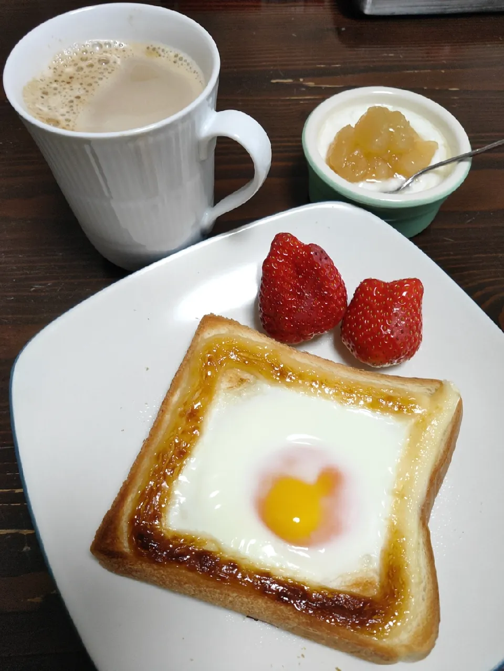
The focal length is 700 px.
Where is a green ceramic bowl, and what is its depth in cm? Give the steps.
Pixel: (378, 202)
Edges: (304, 129), (462, 180)
Size in the image = sqrt((462 - 304)^2 + (180 - 129)^2) = 166 px
Physical size: about 8.3 cm
Depth = focal length * physical size / size in the image = 700 * 8.3 / 166 = 35.0 cm
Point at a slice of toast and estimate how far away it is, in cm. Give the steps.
Pixel: (254, 586)
Edges: (150, 433), (434, 572)
Size in the image = sqrt((434 - 150)^2 + (572 - 433)^2) = 316 px
Physical size: about 11.8 cm
Depth = focal length * physical size / size in the image = 700 * 11.8 / 316 = 26.1 cm
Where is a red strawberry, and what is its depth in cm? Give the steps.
Pixel: (299, 290)
Edges: (292, 235), (306, 339)
Size in the image = sqrt((306 - 292)^2 + (339 - 235)^2) = 105 px
Physical size: about 4.4 cm
Depth = focal length * physical size / size in the image = 700 * 4.4 / 105 = 29.3 cm
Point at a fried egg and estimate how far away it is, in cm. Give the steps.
Pixel: (292, 483)
Edges: (182, 467), (390, 497)
Size in the image = sqrt((390 - 182)^2 + (497 - 467)^2) = 210 px
Physical size: about 7.9 cm
Depth = focal length * physical size / size in the image = 700 * 7.9 / 210 = 26.3 cm
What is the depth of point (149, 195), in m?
0.28
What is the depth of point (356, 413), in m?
0.28
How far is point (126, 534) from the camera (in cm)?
25.9
